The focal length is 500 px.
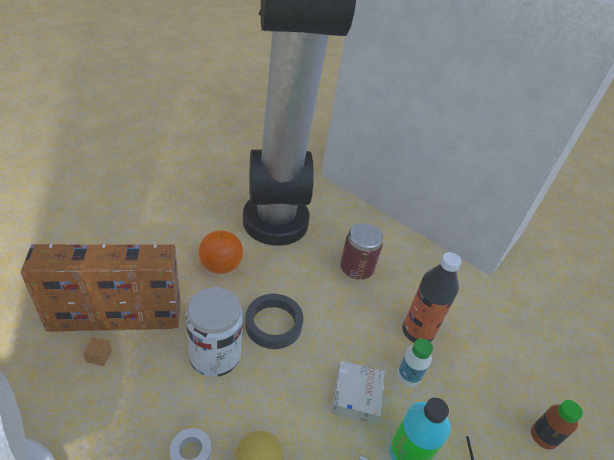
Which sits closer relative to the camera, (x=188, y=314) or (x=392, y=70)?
(x=188, y=314)

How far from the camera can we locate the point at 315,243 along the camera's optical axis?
3.440ft

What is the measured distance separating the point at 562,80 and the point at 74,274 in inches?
31.36

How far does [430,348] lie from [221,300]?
336 mm

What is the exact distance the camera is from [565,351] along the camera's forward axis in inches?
36.30

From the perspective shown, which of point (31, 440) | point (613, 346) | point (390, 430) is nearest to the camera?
point (31, 440)

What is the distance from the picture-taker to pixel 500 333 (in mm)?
935

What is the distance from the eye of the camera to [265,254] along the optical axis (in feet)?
3.313

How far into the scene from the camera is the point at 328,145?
45.31 inches

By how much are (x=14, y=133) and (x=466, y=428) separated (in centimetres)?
117.8

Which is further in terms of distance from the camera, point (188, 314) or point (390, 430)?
point (390, 430)

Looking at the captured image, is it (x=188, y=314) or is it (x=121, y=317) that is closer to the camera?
(x=188, y=314)

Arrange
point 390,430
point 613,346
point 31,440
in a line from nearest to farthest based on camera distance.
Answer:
point 31,440 < point 390,430 < point 613,346

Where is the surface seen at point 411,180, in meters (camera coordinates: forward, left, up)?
(1.048, -0.221, 0.104)

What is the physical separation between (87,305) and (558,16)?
839 mm

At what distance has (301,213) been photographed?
3.471 ft

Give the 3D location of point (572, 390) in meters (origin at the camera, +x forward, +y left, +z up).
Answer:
(0.864, -0.462, -0.279)

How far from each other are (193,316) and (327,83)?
3.443 ft

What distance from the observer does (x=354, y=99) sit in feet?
3.405

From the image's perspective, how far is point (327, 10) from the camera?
0.643 m

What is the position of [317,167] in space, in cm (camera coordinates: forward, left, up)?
(124.0, -2.6, 15.6)

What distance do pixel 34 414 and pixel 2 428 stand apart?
26.7cm

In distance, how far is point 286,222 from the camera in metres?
1.028
